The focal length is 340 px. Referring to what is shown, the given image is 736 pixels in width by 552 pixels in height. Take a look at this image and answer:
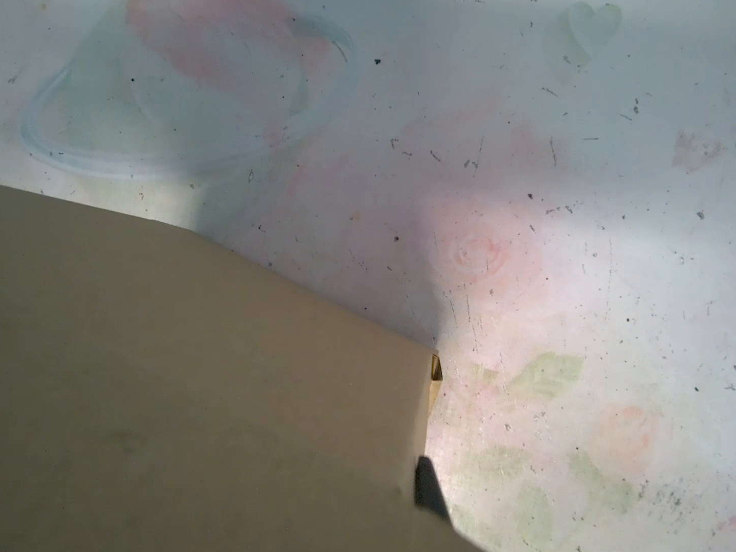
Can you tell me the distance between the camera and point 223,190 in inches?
10.78

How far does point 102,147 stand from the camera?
0.971 ft

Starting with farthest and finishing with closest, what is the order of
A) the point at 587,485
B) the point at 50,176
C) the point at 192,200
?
the point at 50,176
the point at 192,200
the point at 587,485

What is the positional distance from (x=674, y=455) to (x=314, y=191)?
29.9 cm

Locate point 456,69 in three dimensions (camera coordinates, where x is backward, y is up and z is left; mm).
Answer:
(-235, 135, -63)

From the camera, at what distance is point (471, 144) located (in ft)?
0.764

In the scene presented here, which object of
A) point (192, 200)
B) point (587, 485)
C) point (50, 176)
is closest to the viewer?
point (587, 485)

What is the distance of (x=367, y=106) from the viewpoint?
0.817 ft

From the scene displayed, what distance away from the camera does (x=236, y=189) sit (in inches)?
10.69

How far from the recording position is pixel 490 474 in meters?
0.231

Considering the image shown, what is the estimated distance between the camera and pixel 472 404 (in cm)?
23.3

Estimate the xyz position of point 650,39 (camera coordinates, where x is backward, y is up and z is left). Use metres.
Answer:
(-0.207, 0.147, -0.186)

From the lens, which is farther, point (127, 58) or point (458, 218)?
point (127, 58)

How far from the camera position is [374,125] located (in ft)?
0.813

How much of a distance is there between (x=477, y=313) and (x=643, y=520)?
0.171 m

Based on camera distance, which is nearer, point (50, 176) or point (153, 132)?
point (153, 132)

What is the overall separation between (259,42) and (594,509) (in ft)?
1.288

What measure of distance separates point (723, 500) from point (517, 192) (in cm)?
23.4

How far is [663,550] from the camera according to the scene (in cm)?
20.6

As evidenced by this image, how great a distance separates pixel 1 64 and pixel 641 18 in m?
0.484

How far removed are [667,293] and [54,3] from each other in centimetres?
50.1

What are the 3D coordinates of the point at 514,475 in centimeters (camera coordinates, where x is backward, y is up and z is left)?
(-22.7, -13.0, -10.3)
